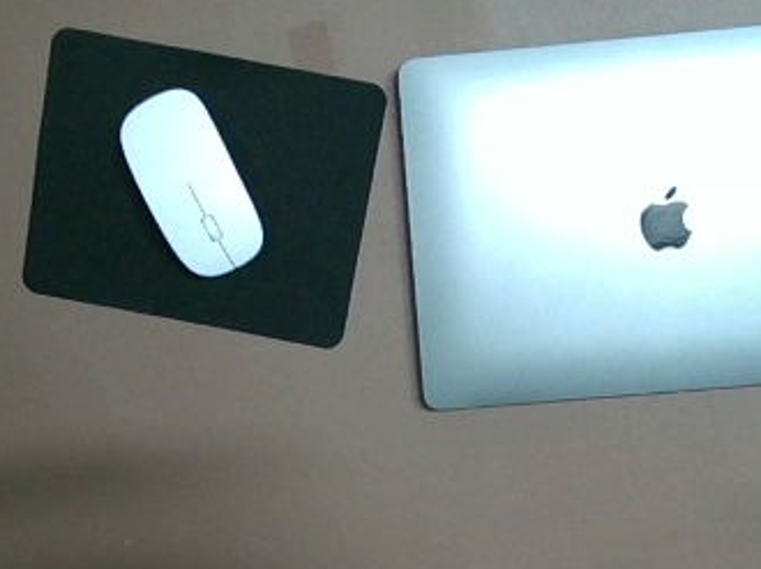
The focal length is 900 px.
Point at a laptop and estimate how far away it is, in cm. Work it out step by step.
Pixel: (660, 213)
Edges: (656, 37), (686, 391)
Size in the image = √((686 − 656)² + (391 − 37)²) = 355 px
Real size ≈ 21.0 cm
Distance from the camera = focal length × real size / size in the image = 900 × 21.0 / 355 = 53.2 cm
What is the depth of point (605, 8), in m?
0.521
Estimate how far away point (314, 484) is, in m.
0.578
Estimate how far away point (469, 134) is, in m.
0.529
